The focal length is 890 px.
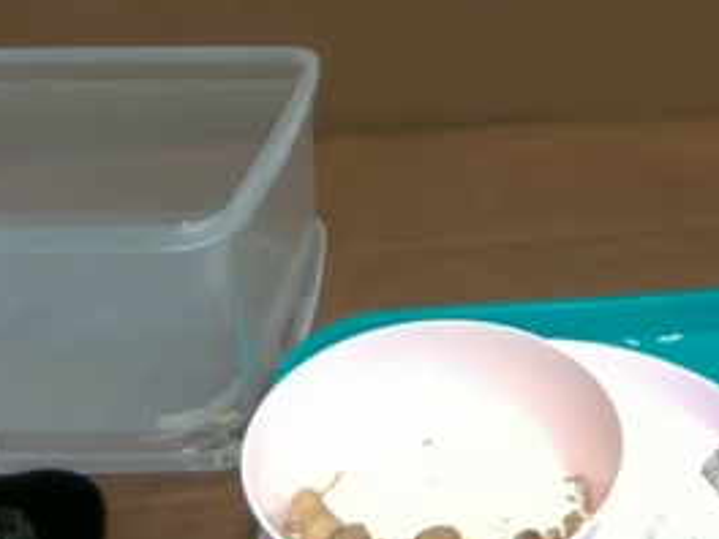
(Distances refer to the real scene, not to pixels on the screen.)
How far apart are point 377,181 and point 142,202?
139 millimetres

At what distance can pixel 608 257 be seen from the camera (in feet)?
1.49

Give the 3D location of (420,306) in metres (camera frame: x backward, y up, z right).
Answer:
(-0.429, -0.018, 0.031)

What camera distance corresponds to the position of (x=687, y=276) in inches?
17.07

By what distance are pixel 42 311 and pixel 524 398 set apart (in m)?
0.17

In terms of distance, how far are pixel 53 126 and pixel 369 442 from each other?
0.26 meters

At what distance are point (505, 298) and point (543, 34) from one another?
236mm

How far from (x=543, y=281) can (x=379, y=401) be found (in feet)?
0.47

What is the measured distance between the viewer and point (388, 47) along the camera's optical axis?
590 millimetres

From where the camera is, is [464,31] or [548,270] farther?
[464,31]

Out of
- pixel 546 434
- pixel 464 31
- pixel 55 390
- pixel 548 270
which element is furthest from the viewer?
pixel 464 31

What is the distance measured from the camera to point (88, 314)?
0.32 m

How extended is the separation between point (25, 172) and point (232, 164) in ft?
0.37

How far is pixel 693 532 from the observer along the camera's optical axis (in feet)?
0.94

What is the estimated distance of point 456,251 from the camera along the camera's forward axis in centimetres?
47.0

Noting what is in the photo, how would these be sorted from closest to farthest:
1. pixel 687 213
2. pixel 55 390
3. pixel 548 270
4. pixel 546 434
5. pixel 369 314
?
pixel 546 434 → pixel 55 390 → pixel 369 314 → pixel 548 270 → pixel 687 213

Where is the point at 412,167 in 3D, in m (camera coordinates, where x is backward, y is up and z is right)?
(-0.562, 0.065, 0.035)

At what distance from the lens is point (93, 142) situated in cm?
47.9

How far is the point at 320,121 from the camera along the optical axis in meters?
0.62

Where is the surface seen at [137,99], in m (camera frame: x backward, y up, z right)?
(-0.457, 0.086, -0.110)

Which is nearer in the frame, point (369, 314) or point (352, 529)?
point (352, 529)

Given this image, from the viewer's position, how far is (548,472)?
12.16 inches

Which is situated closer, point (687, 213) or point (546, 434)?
point (546, 434)
